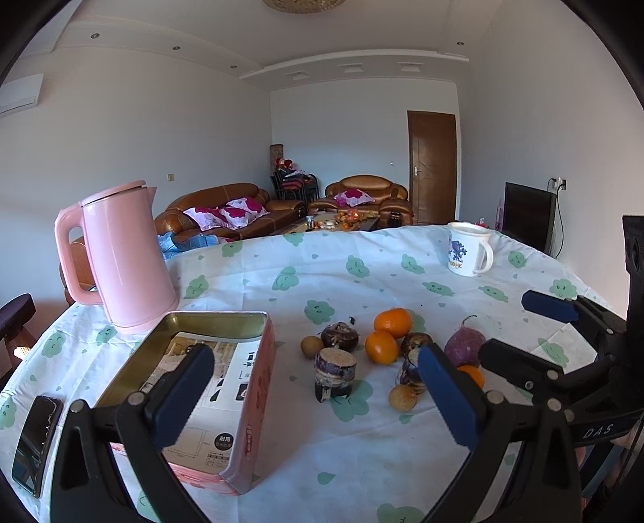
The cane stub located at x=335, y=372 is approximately 0.038 m in width.
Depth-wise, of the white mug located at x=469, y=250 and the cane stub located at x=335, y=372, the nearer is the cane stub.
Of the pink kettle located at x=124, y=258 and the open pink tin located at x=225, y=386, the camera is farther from the pink kettle.
